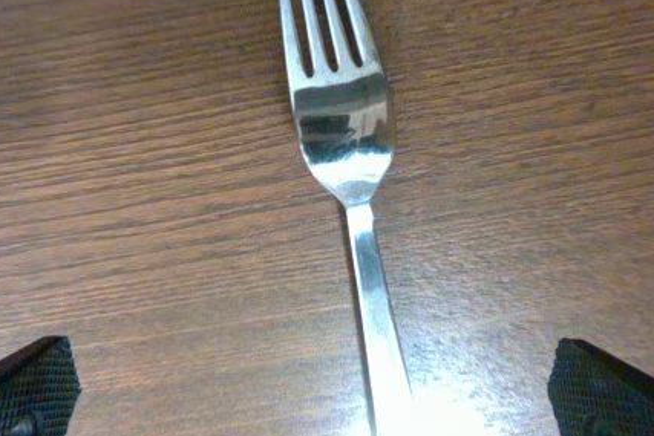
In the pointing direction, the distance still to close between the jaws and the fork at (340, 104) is 5.5 centimetres.
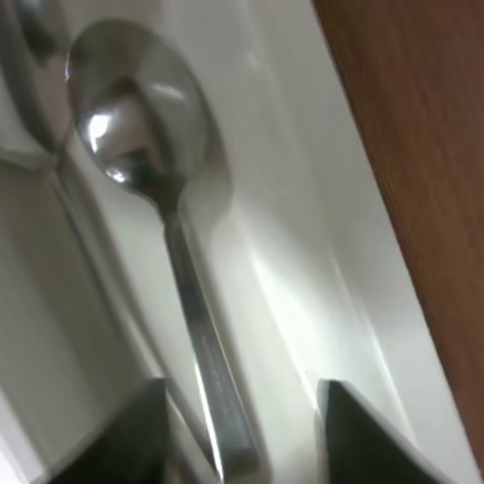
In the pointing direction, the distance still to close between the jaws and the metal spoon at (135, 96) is 8.5 centimetres.
